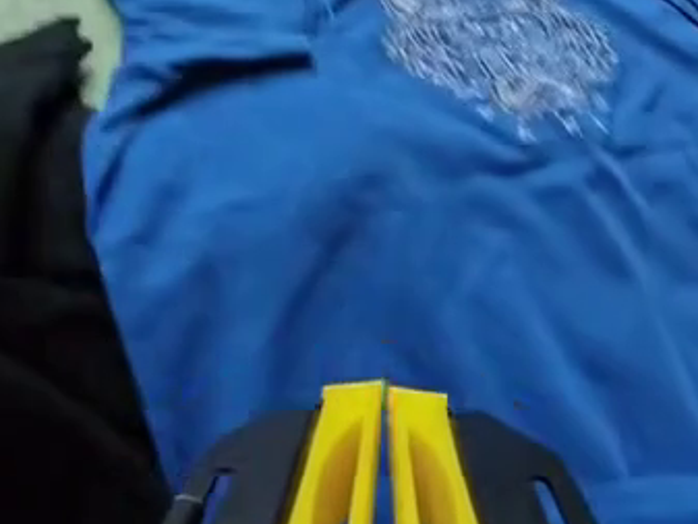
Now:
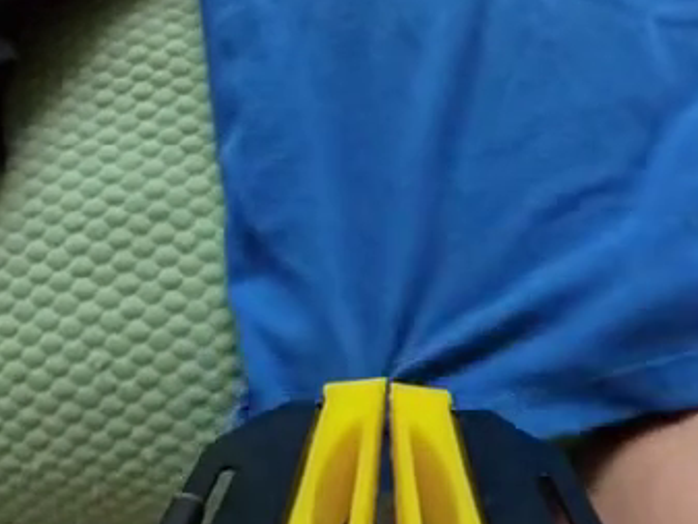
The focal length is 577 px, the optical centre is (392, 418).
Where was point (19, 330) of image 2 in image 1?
out of view
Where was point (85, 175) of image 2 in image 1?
out of view
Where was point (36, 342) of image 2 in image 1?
out of view
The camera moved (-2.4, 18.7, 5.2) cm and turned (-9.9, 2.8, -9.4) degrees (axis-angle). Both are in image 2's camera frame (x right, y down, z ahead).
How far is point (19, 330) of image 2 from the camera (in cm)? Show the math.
Same point in image 1: out of view, so can't triangulate
Estimated depth ≈ 17.8 cm
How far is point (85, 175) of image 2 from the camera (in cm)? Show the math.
Same point in image 1: out of view, so can't triangulate
Estimated depth ≈ 18.0 cm
